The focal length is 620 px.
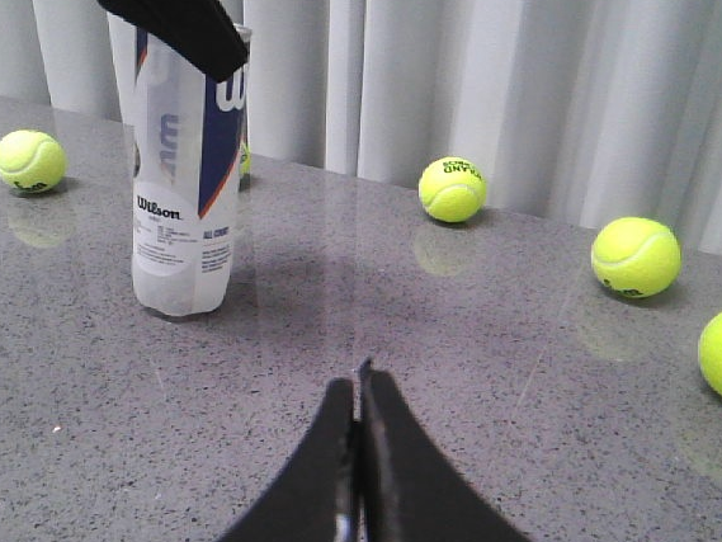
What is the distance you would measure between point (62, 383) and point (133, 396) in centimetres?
5.0

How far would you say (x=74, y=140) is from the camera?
2.751ft

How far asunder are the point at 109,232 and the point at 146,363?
0.22m

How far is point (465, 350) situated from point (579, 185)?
12.32 inches

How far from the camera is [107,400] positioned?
397mm

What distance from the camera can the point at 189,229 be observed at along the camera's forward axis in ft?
1.36

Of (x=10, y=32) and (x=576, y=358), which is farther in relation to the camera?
(x=10, y=32)

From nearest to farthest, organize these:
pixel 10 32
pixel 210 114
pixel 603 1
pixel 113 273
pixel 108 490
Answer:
pixel 108 490 → pixel 210 114 → pixel 113 273 → pixel 603 1 → pixel 10 32

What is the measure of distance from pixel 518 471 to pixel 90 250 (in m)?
0.42

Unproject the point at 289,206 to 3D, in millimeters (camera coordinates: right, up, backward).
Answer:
(-78, 71, -682)

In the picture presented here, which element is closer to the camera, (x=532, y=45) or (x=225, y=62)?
(x=225, y=62)

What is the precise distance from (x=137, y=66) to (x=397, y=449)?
338mm

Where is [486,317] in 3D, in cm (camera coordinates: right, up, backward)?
(10.0, -3.7, -50.3)

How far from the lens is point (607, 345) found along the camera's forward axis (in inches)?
18.78

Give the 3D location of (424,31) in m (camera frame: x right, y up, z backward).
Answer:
(0.068, 0.257, -0.667)

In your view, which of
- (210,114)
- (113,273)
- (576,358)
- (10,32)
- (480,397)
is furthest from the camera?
(10,32)

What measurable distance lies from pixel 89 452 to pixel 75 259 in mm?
246

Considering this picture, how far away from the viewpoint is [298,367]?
435mm

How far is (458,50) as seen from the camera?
0.67m

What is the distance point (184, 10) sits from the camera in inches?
12.98

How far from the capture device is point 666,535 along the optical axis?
0.33 meters

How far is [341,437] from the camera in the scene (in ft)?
0.30

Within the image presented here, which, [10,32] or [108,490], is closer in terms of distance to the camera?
[108,490]
